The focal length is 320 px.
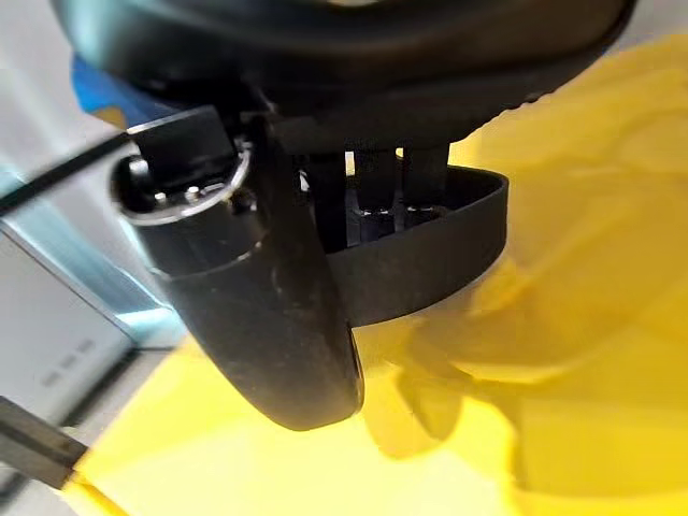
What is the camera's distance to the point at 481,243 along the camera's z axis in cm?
9.8

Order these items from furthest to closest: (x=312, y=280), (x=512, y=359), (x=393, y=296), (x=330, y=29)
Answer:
(x=512, y=359) > (x=393, y=296) > (x=312, y=280) > (x=330, y=29)

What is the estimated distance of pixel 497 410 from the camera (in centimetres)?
12.3

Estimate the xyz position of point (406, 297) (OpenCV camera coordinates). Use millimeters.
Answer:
(18, 8, 91)

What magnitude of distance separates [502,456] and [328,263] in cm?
9.9

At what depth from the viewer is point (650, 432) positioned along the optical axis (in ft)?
0.32

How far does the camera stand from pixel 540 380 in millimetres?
125

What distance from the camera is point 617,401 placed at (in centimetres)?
10.8

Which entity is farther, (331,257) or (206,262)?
(331,257)

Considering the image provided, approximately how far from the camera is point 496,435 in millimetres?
117

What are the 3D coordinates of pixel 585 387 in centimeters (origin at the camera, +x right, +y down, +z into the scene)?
(8.8, 4.3, 11.6)

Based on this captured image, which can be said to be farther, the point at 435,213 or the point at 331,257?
the point at 435,213

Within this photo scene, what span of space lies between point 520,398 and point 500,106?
11.0cm

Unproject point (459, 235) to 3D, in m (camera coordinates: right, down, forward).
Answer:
(0.034, -0.009, 0.092)

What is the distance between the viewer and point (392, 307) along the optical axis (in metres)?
0.09

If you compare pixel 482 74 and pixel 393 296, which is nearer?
pixel 482 74

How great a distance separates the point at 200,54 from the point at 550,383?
0.15 meters

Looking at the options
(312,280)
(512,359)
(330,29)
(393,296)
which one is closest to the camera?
(330,29)

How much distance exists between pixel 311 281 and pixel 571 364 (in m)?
0.12

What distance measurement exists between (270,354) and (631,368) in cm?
13.0

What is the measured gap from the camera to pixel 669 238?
0.14 metres

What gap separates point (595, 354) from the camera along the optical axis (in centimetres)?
12.3

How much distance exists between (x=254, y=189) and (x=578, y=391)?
0.432ft
